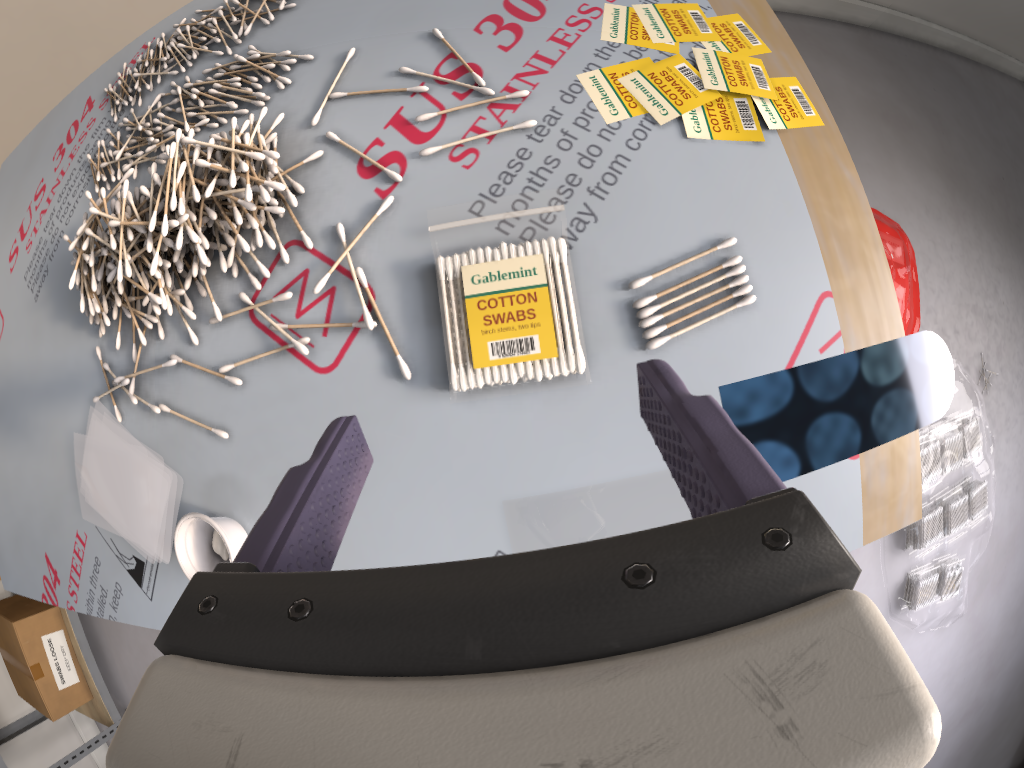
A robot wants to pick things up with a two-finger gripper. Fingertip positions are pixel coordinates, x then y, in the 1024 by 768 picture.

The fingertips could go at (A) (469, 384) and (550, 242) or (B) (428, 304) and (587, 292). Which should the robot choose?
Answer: B

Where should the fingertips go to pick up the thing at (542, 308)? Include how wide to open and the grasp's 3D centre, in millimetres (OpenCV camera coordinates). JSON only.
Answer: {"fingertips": [[429, 325], [593, 300]], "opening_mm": 90, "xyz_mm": [-1, -39, 243]}

